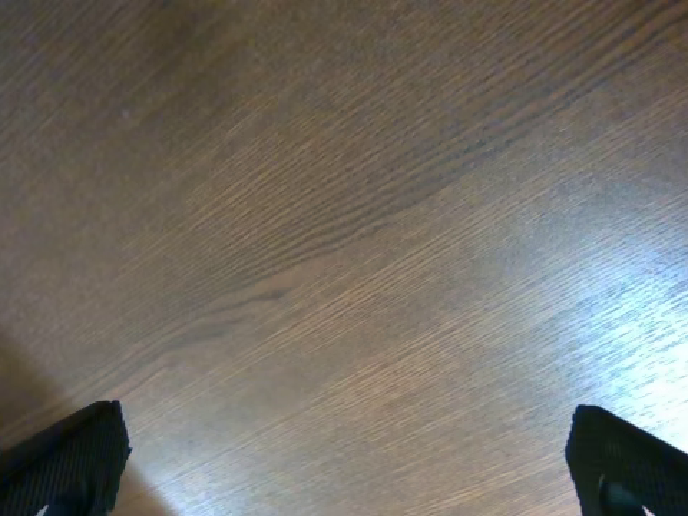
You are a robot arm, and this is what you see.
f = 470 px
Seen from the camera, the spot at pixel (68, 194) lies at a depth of two hundred ninety-five millimetres.
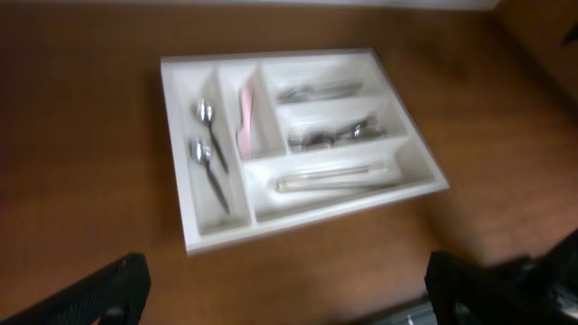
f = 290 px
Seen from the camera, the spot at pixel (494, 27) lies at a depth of nine hundred twenty-five millimetres.
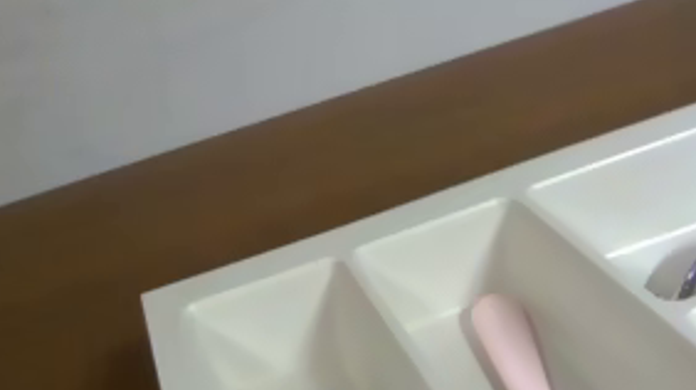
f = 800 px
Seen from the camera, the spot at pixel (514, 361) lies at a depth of three hundred forty-nine millimetres.
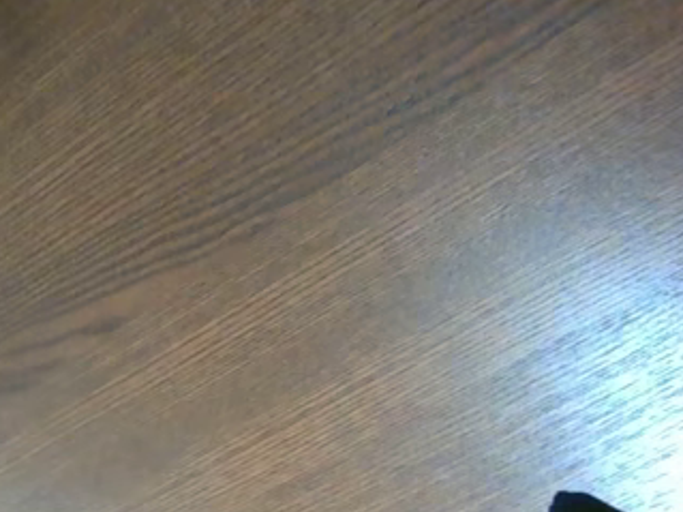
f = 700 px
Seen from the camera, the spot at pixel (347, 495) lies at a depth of three hundred five millimetres.
